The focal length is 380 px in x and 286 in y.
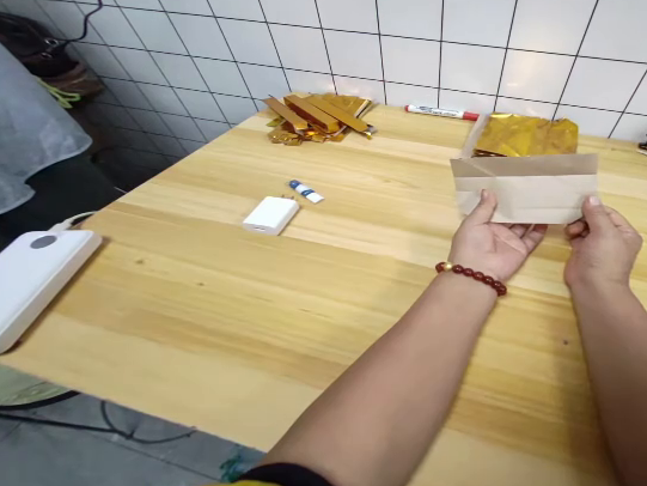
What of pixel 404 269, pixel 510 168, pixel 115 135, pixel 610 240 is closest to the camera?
pixel 610 240

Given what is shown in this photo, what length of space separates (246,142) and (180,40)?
363 mm

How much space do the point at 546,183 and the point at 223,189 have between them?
398mm

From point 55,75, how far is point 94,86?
6.2 centimetres

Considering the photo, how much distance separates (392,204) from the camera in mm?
469

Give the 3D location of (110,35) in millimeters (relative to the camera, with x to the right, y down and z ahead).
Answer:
(-414, -550, 826)

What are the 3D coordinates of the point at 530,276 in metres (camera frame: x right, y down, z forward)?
(0.210, 0.052, 0.364)

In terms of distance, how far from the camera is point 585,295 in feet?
0.997

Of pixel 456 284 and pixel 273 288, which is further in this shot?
pixel 273 288

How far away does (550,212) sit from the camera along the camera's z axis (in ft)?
1.138

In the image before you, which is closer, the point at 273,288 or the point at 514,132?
the point at 273,288

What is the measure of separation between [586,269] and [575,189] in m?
0.108

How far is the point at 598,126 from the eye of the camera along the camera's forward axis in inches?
19.10

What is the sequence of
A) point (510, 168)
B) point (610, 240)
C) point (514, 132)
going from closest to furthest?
1. point (610, 240)
2. point (510, 168)
3. point (514, 132)

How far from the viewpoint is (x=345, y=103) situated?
66.1 centimetres

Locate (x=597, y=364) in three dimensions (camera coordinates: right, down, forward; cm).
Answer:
(21.6, 13.3, 28.2)

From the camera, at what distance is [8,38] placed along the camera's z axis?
35.57 inches

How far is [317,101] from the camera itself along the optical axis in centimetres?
66.1

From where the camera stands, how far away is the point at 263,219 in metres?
0.470

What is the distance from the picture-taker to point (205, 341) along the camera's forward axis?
0.408 meters

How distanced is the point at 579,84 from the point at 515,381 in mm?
515

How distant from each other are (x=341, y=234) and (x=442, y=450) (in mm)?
267
